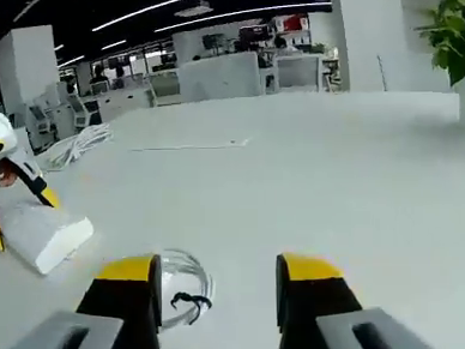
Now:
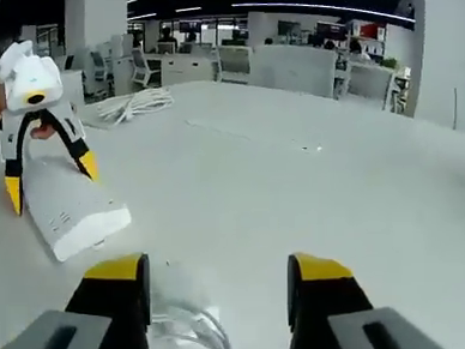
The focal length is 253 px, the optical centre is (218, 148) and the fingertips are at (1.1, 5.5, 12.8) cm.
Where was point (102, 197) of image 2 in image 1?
[66, 217]
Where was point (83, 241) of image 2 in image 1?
[58, 254]
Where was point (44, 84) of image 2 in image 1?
[2, 134]
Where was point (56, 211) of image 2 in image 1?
[31, 236]
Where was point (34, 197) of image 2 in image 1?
[11, 230]
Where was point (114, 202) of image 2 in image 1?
[77, 218]
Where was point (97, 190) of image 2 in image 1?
[61, 213]
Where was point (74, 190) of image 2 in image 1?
[42, 216]
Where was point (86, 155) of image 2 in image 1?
[46, 189]
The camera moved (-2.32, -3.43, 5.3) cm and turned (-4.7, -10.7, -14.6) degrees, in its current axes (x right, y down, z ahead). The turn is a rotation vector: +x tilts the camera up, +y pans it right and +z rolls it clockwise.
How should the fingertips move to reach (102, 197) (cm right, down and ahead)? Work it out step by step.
In image 1: (66, 217)
Lens distortion: large, but it has little effect on this depth
Without the rotation = (66, 217) rotated by (4.7, 10.7, 14.6) degrees = (117, 160)
Shift in y = 160 - 197 = -37 px
Pixels from centre = 160 - 148 = 12 px
Depth = (focal length × move down - pixels from centre × move ahead) / shift = (253 × (-3.43) - 12 × 5.3) / (-37) = (-867.79 - 63.6) / (-37) = -931.39 / (-37) = 25.2 cm
Right of the camera ≈ -12.7 cm
Down from the camera ≈ 5.4 cm
Offset = (right, down, depth) - fingertips = (-12.7, 5.4, 25.2) - (1.1, 5.5, 12.8) = (-13.8, -0.1, 12.4) cm
Is that point where the fingertips would close? no
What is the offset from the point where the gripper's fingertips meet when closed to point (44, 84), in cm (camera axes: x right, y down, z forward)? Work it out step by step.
In image 1: (2, 134)
Lens distortion: too large to triangulate
Estimated depth ≈ 22.7 cm
Right of the camera ≈ -19.4 cm
Down from the camera ≈ -7.1 cm
Offset = (right, down, depth) - fingertips = (-19.4, -7.1, 22.7) - (1.1, 5.5, 12.8) = (-20.5, -12.6, 9.9) cm
Is that point where the fingertips would close? no
